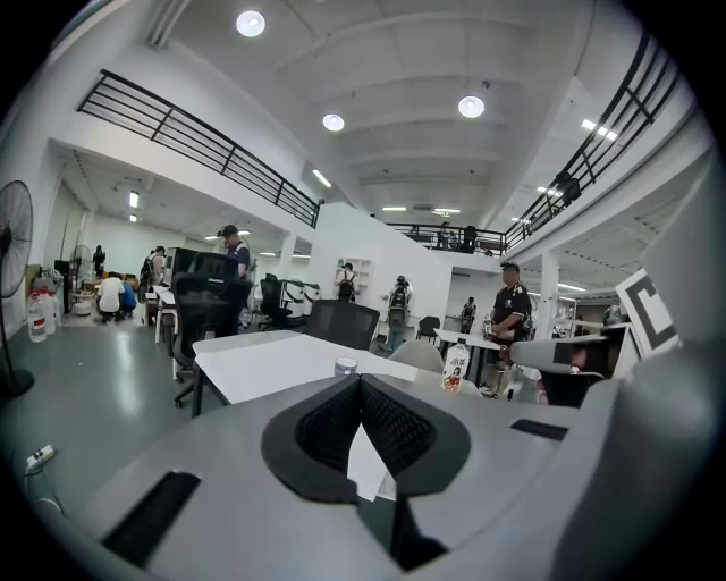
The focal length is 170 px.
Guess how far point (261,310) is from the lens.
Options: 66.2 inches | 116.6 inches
116.6 inches
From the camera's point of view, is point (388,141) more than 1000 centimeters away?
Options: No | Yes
No
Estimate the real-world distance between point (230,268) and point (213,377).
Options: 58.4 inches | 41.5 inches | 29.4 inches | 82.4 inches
29.4 inches
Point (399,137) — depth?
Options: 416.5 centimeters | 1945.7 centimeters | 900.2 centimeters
416.5 centimeters
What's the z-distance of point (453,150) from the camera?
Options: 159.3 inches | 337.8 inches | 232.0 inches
159.3 inches
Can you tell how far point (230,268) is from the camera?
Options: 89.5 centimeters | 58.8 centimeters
89.5 centimeters
